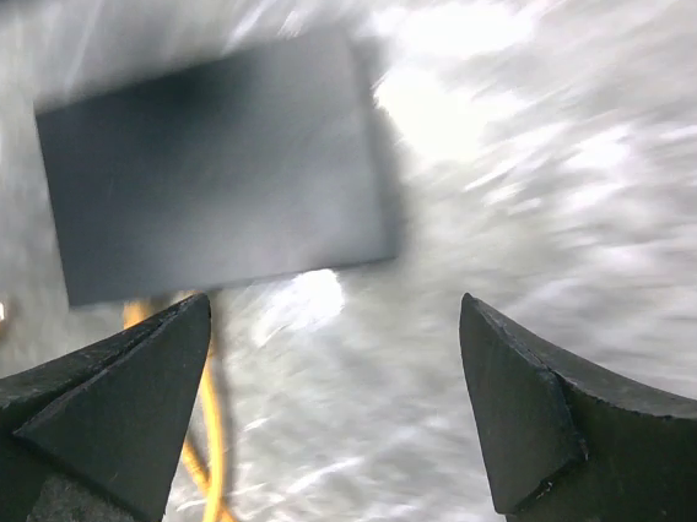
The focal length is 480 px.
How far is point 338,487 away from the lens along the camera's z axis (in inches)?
9.09

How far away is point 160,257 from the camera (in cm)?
21.5

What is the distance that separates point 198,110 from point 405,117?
0.09 m

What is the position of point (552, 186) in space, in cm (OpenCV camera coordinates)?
(8.4, -3.0, 19.7)

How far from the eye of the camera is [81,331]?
258mm

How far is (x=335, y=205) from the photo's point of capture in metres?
0.19

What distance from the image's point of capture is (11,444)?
2.53 inches

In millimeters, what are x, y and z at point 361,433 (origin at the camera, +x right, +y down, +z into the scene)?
(6, 80, 226)

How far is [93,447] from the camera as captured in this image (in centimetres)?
8.4

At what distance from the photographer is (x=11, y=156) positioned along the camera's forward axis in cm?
26.0

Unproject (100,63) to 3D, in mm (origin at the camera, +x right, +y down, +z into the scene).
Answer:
(-127, -101, 242)

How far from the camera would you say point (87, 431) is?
3.23 inches

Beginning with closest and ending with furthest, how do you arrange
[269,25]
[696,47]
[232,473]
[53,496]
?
1. [53,496]
2. [696,47]
3. [269,25]
4. [232,473]

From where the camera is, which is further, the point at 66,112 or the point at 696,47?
the point at 66,112

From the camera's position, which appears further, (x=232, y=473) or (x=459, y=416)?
(x=232, y=473)

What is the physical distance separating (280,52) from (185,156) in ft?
0.20

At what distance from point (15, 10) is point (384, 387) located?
10.79 inches

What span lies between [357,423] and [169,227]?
12.3cm

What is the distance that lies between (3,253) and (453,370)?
0.25 metres

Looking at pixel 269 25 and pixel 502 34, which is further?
pixel 269 25

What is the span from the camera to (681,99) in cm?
18.3

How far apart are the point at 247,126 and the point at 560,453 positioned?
16.8 centimetres

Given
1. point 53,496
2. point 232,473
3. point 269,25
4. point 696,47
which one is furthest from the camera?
point 232,473
